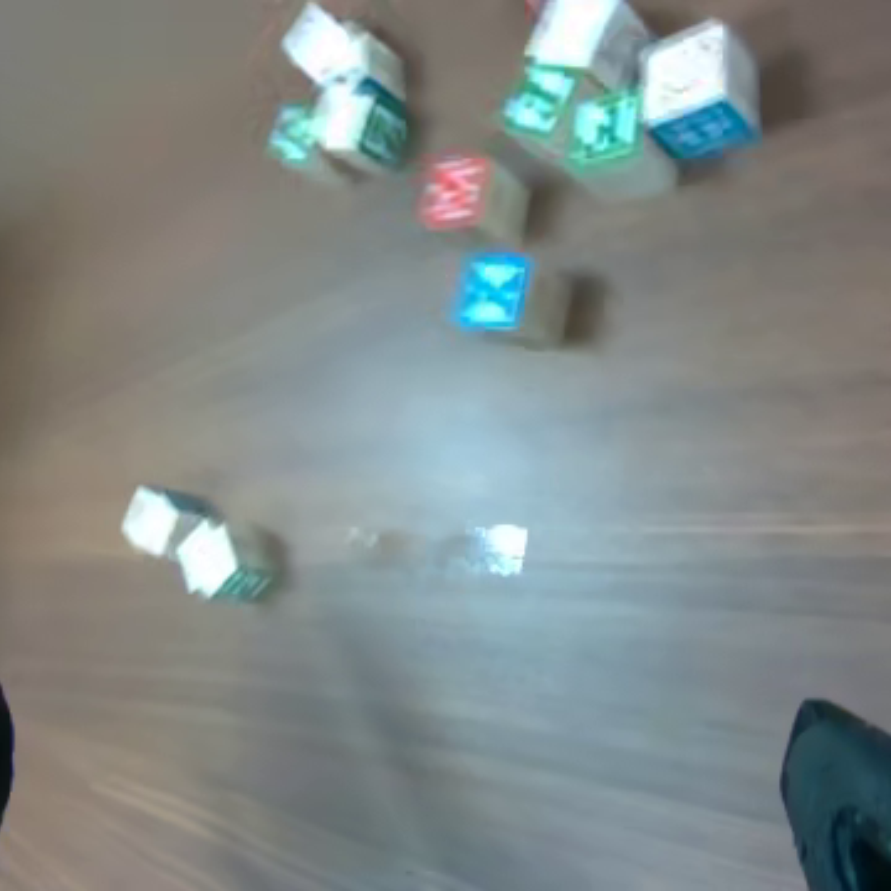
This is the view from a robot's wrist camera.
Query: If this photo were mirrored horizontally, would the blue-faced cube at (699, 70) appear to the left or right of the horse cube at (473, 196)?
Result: left
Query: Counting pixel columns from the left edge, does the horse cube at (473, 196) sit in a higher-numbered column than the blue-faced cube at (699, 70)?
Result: no
